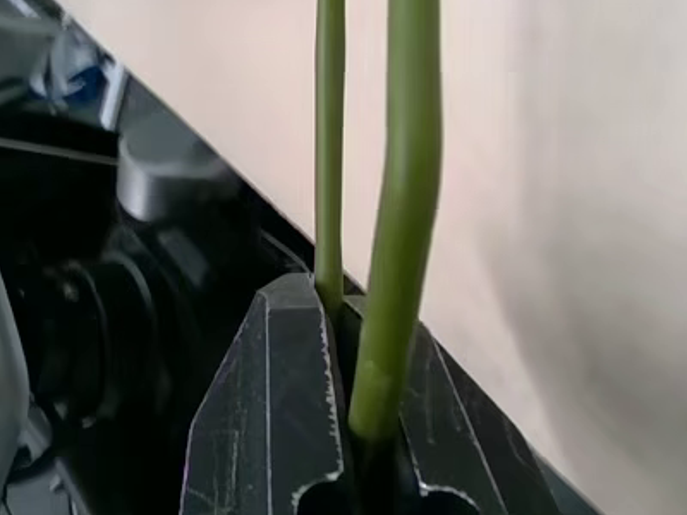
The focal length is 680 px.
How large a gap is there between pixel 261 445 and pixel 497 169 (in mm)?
83

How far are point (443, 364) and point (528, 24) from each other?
0.251ft

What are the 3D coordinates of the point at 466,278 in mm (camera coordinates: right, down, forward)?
(23, 4, 133)

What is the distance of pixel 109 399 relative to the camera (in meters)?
0.336

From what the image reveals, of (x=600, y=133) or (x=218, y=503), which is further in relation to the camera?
(x=600, y=133)

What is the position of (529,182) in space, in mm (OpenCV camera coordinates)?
(33, -13, 123)

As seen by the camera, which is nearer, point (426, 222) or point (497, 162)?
point (426, 222)

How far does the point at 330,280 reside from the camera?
0.087 m

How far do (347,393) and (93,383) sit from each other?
29.1cm

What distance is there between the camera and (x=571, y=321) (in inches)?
4.64

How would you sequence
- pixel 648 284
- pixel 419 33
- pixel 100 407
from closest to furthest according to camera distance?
pixel 419 33
pixel 648 284
pixel 100 407

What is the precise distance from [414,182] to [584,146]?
0.070 meters

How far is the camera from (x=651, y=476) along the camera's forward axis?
109 millimetres

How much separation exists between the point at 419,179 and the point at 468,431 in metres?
0.025

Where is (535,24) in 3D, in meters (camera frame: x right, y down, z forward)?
(0.033, -0.041, 0.122)

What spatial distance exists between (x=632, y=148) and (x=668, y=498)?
0.179ft

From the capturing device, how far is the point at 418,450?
0.205ft

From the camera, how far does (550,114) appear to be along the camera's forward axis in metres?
0.121

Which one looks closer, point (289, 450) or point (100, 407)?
point (289, 450)

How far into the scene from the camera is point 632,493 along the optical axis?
0.111 m

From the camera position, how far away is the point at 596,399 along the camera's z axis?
11.5cm

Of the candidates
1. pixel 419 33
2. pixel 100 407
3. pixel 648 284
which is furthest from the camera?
pixel 100 407

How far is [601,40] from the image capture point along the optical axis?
115 mm
